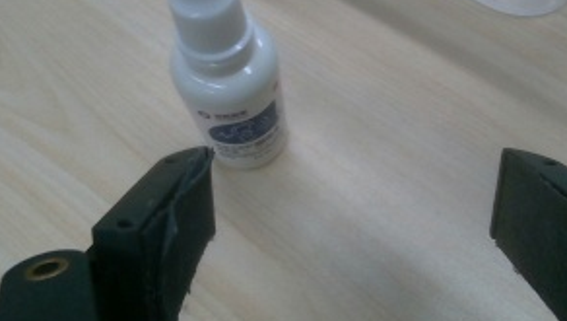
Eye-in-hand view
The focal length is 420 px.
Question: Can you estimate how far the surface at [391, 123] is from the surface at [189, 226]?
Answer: Around 0.101 metres

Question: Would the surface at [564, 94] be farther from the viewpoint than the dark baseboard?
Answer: No dark baseboard in this image

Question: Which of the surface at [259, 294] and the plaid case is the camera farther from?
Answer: Not in frame

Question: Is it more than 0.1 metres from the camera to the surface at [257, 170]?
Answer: Yes

